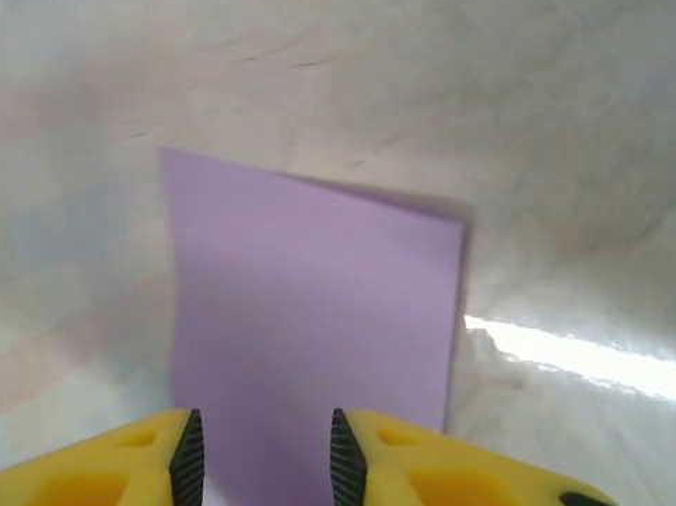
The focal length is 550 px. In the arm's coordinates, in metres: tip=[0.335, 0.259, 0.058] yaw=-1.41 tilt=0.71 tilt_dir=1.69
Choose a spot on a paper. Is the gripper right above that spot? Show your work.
Paper: pixel (318, 291)
Spot straight below the gripper: (409, 308)
Gap right in the image ≈ -0.026 m
Gap up in the image ≈ -0.005 m (as if seen from straight overhead; perspective puts the point's pixel above the landing spot)
Image right, in the arm's axes = (cos(yaw), sin(yaw)) = (cos(-1.41), sin(-1.41)) = (0.160, -0.987)
Image up, in the arm's axes = (-sin(yaw), cos(yaw)) = (0.987, 0.160)
Move = gap right · image right + gap up · image up = -0.026 · (0.160, -0.987) + (-0.005) · (0.987, 0.160) = (-0.009, 0.025) m
New position = tip + move = (0.335, 0.259) + (-0.009, 0.025) = (0.326, 0.284) m
Length of the move = √((-0.009)² + 0.025²) = 0.027 m
Lined up (within 0.02 m)? 0.027 ≥ 0.02, so no
